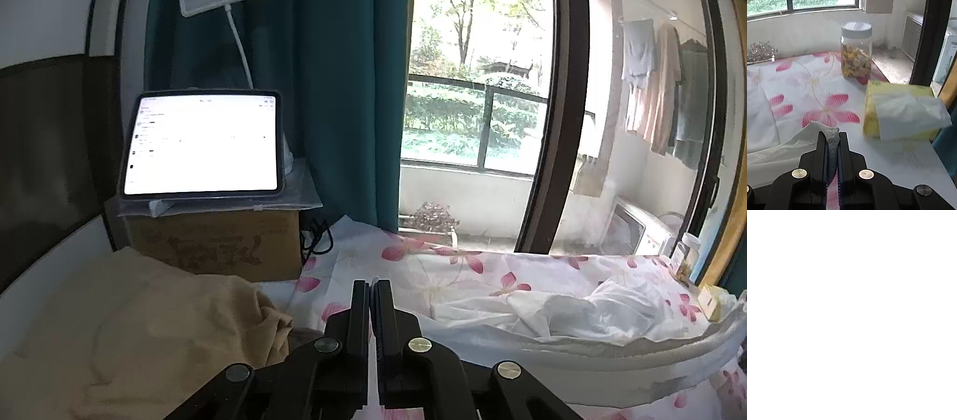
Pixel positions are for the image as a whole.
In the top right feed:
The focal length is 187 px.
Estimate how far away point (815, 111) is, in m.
0.327
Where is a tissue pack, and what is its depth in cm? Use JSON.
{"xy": [904, 110], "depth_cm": 24.3}
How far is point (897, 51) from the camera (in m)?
2.163
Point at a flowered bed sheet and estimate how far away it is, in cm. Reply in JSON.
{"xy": [803, 84], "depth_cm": 39.3}
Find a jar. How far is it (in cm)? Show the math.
Location: (857, 54)
Opposite edges: (856, 22), (856, 77)
Size in the image = 77 − 22 = 55 px
True size ≈ 11.7 cm
Depth = focal length × true size / size in the image = 187 × 11.7 / 55 = 39.8 cm
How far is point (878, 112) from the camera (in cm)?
24.7
